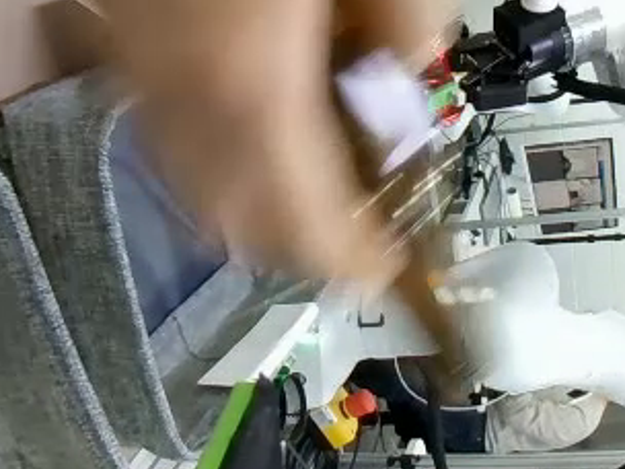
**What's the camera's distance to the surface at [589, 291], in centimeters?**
425.8 centimeters

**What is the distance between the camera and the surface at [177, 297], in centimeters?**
57.7 centimeters

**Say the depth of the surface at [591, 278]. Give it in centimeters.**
422.1 centimeters

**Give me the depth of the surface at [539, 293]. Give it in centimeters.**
87.2 centimeters

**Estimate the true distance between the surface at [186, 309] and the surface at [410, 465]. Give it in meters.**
0.818 meters

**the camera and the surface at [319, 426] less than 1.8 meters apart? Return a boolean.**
True

